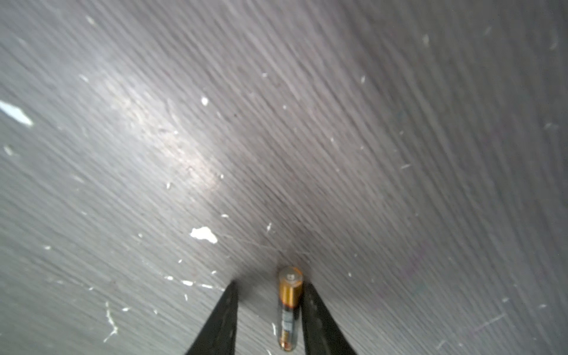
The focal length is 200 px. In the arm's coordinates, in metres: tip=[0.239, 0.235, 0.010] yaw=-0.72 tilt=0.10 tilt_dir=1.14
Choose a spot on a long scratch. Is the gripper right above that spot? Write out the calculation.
Long scratch: at (109, 317)
Where the gripper would land: (269, 290)
Offset right in the image ≈ -0.082 m
Offset up in the image ≈ -0.019 m
Image right, in the arm's axes = (cos(yaw), sin(yaw)) = (cos(-0.72), sin(-0.72)) = (0.752, -0.659)
Image up, in the arm's axes = (-sin(yaw), cos(yaw)) = (0.659, 0.752)
Move = offset right × image right + offset up × image up = -0.082 × (0.752, -0.659) + (-0.019) × (0.659, 0.752) = (-0.074, 0.040) m
Target = tip + move = (0.239, 0.235) + (-0.074, 0.040) = (0.165, 0.275) m
Distance to move = √((-0.074)² + 0.040²) = 0.084 m
Lined up (within 0.02 m)? 0.084 ≥ 0.02, so no
